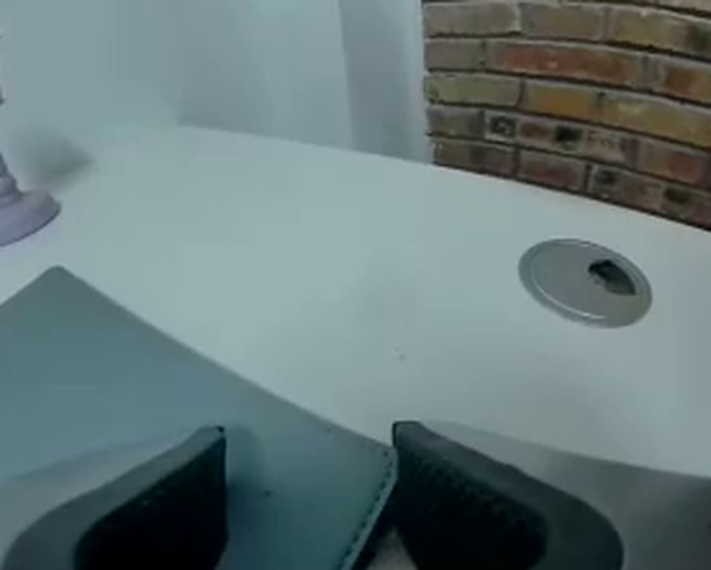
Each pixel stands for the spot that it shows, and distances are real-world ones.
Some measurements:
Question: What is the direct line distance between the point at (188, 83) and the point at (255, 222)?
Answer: about 0.358 meters

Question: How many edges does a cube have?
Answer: Twelve edges

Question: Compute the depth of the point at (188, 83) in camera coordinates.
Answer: about 0.459 meters

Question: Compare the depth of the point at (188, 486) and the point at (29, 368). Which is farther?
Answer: the point at (29, 368)

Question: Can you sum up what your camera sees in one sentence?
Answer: My two dark gripper fingers are over a white tabletop with a flat grey-green sheet with a stitched edge, a round metallic disc with a dark opening, and the base of a pale purple object, with a brick wall and a pale wall behind.

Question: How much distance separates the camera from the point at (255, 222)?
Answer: about 0.245 meters

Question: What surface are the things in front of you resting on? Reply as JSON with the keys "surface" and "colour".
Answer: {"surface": "table", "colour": "white"}

